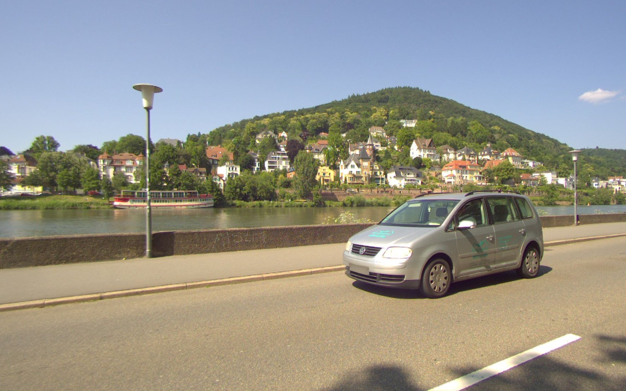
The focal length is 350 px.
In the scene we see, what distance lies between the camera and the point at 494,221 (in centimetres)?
594

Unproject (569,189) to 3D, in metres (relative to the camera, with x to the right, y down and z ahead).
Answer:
(14.14, -0.33, 19.16)

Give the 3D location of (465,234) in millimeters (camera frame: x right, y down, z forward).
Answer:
(2523, 620, 5741)

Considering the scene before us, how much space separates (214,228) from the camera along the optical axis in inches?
363

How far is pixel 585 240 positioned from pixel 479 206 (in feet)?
31.8

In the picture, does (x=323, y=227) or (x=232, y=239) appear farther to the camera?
(x=323, y=227)

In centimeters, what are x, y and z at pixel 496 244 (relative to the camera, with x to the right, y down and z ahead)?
(327, 84, 621)

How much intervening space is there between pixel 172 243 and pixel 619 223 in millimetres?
22964

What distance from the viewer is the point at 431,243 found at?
568cm

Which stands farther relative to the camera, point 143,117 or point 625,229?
point 625,229

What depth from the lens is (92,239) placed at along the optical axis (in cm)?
784

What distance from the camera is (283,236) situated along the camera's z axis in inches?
405

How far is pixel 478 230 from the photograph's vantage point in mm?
5956

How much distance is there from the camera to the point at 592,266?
7.81 m

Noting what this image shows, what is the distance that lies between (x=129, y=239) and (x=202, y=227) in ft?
5.91

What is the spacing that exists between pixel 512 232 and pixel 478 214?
0.78 m

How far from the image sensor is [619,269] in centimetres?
720

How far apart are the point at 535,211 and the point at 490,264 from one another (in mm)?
2069

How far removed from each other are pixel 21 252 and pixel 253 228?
16.6 feet

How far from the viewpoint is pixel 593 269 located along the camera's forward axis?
7.34 m

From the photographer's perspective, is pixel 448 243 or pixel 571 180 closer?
pixel 448 243

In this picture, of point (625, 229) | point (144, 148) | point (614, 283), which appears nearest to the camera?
point (614, 283)

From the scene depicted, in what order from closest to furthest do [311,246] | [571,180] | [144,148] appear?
[144,148]
[311,246]
[571,180]
